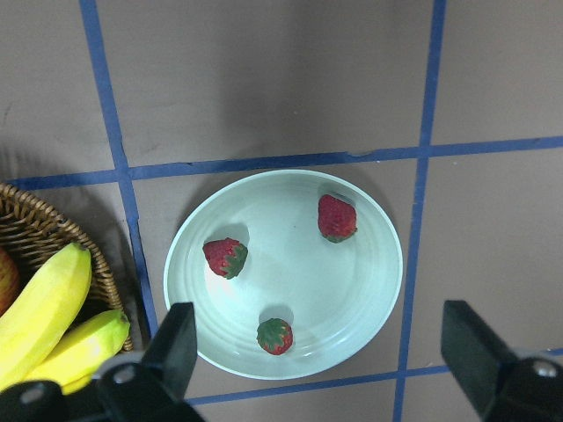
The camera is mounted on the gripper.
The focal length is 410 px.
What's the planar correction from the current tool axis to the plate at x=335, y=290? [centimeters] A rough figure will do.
It's 3 centimeters to the right and 8 centimeters down.

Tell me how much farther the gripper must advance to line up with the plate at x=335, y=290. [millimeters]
205 millimeters or so.

